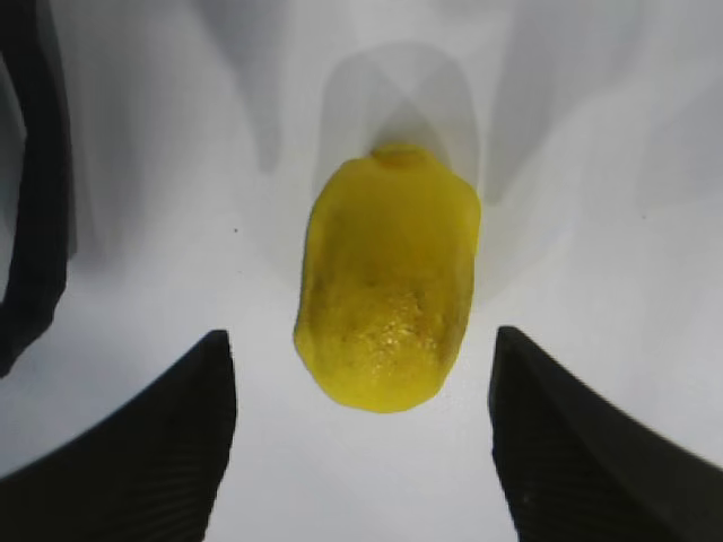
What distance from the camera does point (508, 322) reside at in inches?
6.74

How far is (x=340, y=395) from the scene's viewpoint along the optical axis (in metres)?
0.14

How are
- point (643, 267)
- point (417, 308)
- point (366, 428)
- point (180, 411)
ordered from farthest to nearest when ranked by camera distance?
point (366, 428)
point (643, 267)
point (417, 308)
point (180, 411)

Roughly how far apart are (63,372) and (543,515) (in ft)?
0.60

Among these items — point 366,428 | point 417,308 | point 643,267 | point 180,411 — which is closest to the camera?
point 180,411

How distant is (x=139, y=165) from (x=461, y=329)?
0.11 meters

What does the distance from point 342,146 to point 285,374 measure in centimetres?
8.4

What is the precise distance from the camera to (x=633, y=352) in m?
0.17

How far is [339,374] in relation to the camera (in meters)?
0.13

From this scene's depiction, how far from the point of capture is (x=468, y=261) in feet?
0.46

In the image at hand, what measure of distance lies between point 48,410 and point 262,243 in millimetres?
119

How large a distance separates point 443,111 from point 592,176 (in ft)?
0.14

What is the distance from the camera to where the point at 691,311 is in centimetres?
16.1

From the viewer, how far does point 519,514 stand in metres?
0.10

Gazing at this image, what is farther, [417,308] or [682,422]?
[682,422]

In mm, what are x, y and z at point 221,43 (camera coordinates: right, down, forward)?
(-38, -56, 151)

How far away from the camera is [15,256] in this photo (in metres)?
0.18

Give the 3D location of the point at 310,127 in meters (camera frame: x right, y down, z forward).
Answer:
(-0.015, -0.035, 0.156)

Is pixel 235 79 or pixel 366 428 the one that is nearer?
pixel 235 79

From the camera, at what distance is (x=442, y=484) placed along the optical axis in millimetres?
202

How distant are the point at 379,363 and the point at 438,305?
20mm

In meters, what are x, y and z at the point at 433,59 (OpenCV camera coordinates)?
(0.018, -0.050, 0.144)

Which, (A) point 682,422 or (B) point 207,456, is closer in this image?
(B) point 207,456
